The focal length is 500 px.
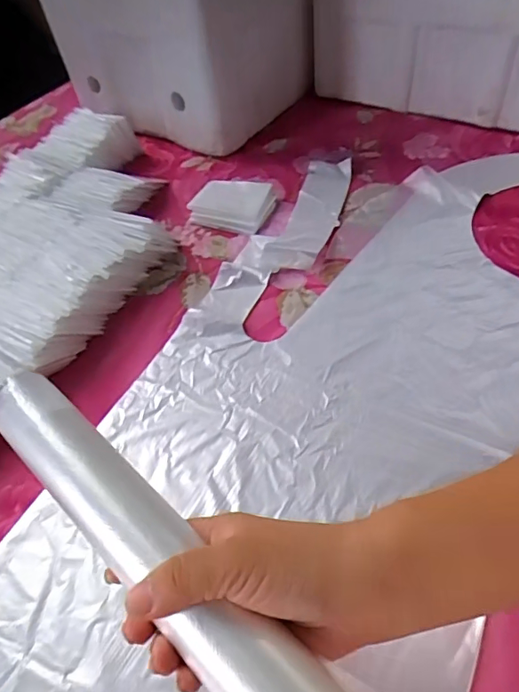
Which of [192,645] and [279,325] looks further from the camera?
[279,325]

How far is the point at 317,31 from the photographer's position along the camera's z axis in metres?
0.667

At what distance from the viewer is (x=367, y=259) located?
502mm

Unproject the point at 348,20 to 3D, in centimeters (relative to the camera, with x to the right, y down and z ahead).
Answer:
(11.4, -41.5, 63.4)

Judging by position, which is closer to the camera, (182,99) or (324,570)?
(324,570)

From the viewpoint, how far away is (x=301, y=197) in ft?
1.866

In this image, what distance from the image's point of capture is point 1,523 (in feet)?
1.181

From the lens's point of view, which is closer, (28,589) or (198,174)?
(28,589)

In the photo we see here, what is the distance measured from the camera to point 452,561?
225 millimetres

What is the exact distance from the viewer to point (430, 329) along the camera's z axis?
0.438m

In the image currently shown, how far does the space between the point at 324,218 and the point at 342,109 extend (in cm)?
25.8

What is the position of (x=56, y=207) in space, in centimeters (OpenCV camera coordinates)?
(-22.0, -15.0, 53.9)

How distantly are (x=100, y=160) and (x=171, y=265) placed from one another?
196mm

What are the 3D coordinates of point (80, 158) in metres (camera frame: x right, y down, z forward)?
(-0.214, -0.224, 0.594)

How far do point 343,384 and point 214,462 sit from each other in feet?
0.404

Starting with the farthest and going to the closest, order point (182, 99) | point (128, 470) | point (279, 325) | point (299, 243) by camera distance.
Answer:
point (182, 99) > point (299, 243) > point (279, 325) > point (128, 470)

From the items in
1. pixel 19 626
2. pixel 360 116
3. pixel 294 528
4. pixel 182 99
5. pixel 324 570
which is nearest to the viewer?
pixel 324 570

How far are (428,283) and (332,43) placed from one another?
1.348 feet

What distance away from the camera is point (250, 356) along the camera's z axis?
1.445ft

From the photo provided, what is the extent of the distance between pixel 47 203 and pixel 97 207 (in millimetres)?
60

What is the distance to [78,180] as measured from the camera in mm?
575

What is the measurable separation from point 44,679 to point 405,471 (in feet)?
0.864

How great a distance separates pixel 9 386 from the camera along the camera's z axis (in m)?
0.294
